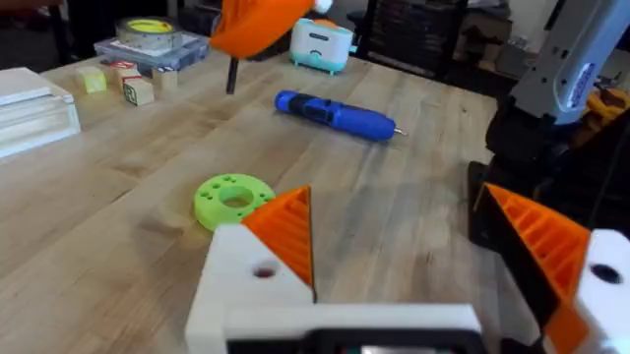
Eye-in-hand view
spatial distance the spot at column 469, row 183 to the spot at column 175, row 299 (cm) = 42.9
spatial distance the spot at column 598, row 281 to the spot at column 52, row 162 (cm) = 49.8
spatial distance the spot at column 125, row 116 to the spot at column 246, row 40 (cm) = 42.0
